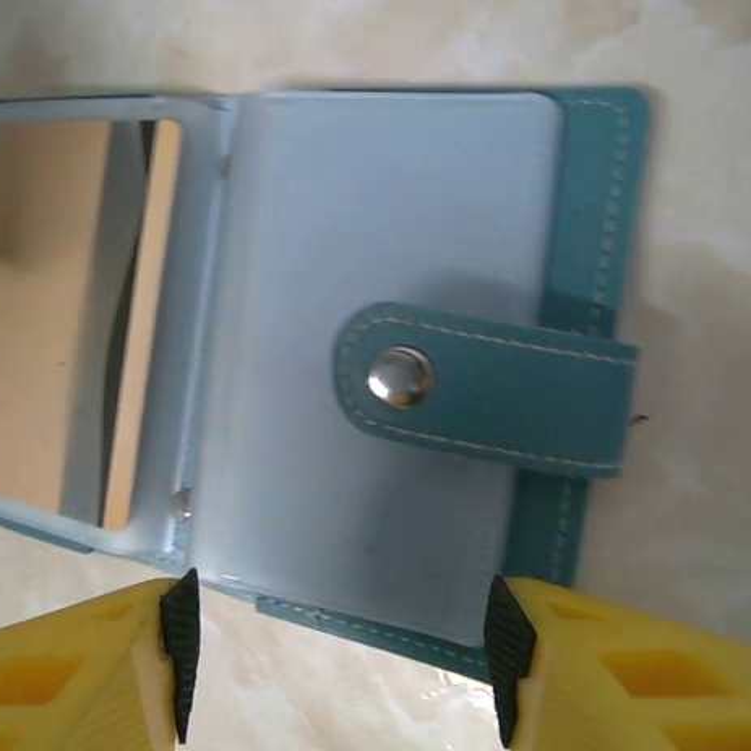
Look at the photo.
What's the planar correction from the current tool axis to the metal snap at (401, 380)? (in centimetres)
Go 1.0 centimetres right and 2.5 centimetres up.
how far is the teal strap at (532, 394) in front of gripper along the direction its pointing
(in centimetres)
Something like 2.1 centimetres.
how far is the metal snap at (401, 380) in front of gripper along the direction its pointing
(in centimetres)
Something like 2.6 centimetres.
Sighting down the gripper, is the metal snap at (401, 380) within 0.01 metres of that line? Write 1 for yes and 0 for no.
0
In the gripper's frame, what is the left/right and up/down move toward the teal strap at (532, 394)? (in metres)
The gripper should go 0.031 metres right and 0.024 metres up.
